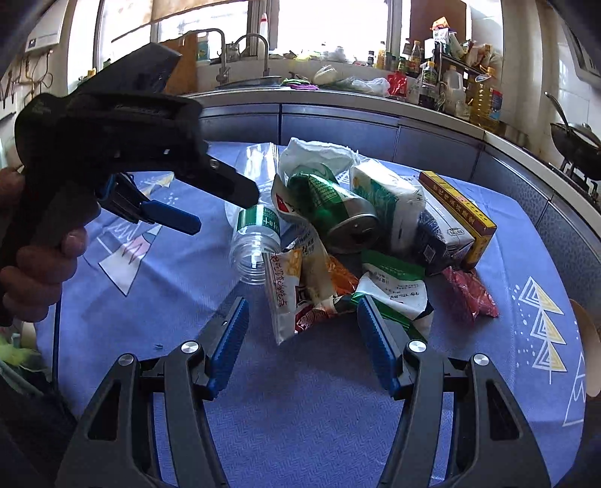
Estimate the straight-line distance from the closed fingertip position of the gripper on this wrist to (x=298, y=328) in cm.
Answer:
1.3

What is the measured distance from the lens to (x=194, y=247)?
23.2 centimetres

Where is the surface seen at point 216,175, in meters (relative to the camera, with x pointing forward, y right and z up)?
(0.110, -0.045, 0.037)

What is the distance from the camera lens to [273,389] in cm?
13.1

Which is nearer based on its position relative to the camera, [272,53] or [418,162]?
[418,162]

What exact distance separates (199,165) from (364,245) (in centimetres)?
16.0

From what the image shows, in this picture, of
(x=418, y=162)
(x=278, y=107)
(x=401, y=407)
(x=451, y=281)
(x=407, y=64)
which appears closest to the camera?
(x=401, y=407)

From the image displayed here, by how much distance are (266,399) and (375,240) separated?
0.537 ft

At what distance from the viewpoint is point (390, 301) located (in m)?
0.14

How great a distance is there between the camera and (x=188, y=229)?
196 mm

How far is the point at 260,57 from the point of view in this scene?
89.7 cm

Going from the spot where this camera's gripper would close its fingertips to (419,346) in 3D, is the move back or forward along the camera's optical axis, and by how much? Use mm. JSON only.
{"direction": "back", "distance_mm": 59}

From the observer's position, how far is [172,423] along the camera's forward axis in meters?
0.04

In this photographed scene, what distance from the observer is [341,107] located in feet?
2.05

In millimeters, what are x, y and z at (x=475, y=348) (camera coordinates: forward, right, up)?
(140, 147, -88)

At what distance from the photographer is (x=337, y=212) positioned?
18.3cm

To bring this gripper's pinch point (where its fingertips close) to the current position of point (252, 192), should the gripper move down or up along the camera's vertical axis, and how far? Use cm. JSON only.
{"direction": "up", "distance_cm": 6.8}

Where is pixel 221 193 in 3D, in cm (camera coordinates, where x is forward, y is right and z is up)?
(12.0, -4.5, 2.9)

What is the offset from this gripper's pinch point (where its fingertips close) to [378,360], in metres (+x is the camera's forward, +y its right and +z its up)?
(-0.049, 0.029, -0.009)

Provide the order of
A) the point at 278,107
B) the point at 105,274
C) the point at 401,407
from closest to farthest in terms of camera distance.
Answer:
the point at 401,407
the point at 105,274
the point at 278,107

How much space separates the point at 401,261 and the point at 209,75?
4.414 feet

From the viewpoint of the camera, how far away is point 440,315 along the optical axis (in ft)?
0.56

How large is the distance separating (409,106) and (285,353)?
78.8 cm

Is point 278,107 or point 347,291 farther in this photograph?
point 278,107

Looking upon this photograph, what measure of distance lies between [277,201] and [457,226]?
0.17 metres

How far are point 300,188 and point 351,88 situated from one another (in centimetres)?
102.7

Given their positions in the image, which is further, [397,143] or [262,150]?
[397,143]
